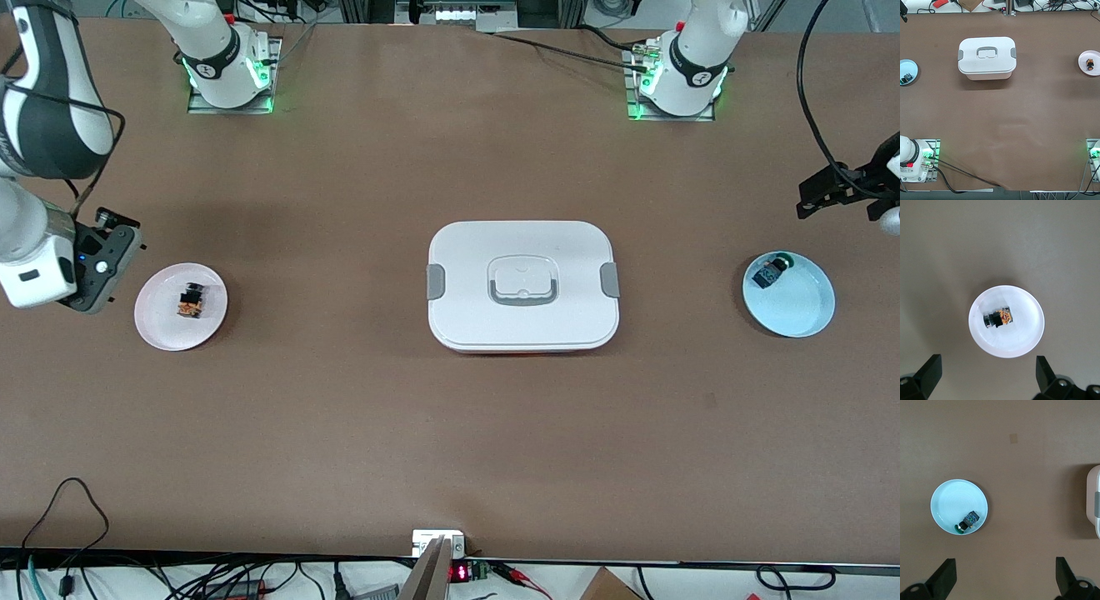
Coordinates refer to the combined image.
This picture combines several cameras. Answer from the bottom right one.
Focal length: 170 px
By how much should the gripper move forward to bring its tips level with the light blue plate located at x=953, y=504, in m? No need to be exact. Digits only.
0.40
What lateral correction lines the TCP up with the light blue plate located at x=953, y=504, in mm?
203 to the left
